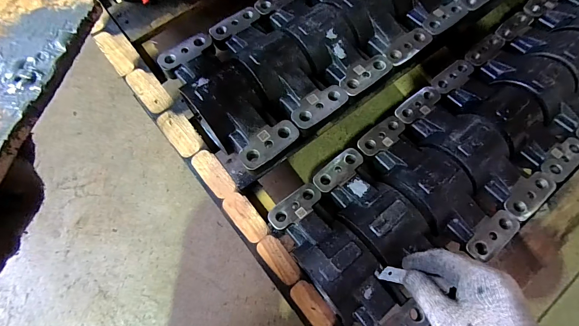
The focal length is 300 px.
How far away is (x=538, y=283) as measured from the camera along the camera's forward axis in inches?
23.16

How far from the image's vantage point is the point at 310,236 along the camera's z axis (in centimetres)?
39.5

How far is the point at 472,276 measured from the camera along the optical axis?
10.76 inches

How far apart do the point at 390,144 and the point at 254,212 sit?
23.2 cm

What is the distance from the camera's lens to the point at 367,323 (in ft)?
1.163

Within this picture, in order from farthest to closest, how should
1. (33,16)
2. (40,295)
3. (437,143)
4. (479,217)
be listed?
(40,295) > (437,143) > (479,217) > (33,16)

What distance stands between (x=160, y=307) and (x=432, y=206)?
48.4 cm

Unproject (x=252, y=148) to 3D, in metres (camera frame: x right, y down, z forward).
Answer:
(-0.046, -0.018, 0.376)

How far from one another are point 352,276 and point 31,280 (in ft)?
1.817

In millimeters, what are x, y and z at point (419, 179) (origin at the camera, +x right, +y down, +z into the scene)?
(175, 22, 394)

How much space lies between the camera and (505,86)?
462 mm

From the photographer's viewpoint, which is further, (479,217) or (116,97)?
(116,97)

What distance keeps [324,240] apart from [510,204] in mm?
261

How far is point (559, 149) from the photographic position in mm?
419

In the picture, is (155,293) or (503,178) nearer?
(503,178)

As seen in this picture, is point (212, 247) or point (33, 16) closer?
point (33, 16)

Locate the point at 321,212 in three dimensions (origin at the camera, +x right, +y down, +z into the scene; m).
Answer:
(0.047, 0.070, 0.422)

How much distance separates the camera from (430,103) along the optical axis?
469mm

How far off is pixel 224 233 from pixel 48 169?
1.124 ft

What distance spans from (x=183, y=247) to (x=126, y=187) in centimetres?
15.6

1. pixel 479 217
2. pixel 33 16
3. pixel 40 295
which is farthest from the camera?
pixel 40 295

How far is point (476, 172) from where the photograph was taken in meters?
0.402

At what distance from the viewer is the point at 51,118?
561mm
